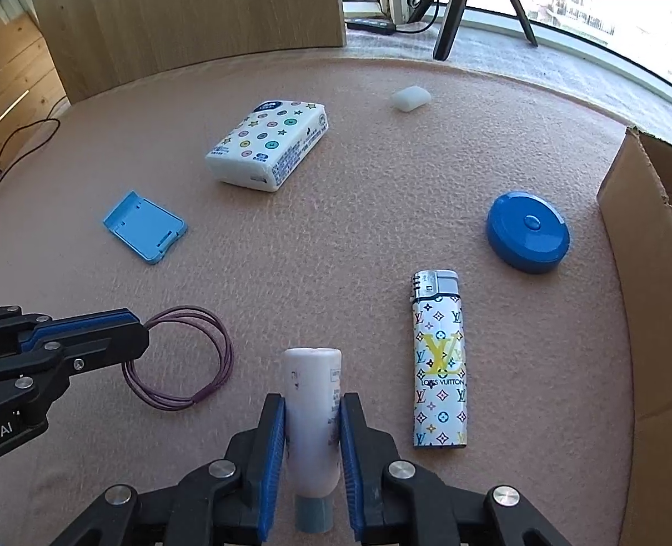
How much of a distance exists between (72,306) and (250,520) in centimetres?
22.1

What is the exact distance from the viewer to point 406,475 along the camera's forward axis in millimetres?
72

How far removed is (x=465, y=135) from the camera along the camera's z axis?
0.747 feet

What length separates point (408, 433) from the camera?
132mm

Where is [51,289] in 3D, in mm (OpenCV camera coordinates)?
(-230, 5, 208)

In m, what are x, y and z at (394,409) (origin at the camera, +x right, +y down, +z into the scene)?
(0.026, 0.058, 0.138)

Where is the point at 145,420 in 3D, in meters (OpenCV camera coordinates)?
(-0.099, 0.075, 0.146)

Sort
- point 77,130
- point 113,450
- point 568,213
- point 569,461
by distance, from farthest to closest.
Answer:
point 77,130, point 568,213, point 113,450, point 569,461

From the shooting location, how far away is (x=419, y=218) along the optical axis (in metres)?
0.191

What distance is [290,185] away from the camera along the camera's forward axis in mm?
218

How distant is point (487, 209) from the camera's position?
189 millimetres

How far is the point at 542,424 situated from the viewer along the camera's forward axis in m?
0.124

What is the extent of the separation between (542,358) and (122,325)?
0.641 ft

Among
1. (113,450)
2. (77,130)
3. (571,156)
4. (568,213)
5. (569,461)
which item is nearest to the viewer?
(569,461)

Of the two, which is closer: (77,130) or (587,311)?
(587,311)

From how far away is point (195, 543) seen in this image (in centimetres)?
4.6

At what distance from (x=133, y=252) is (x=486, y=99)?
12.16 inches

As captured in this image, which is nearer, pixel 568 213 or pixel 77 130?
pixel 568 213

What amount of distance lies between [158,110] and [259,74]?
124 millimetres

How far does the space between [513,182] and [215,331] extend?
203 millimetres

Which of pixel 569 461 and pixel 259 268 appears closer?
pixel 569 461

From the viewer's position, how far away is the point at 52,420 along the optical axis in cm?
14.9

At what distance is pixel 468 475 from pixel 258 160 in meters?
0.198
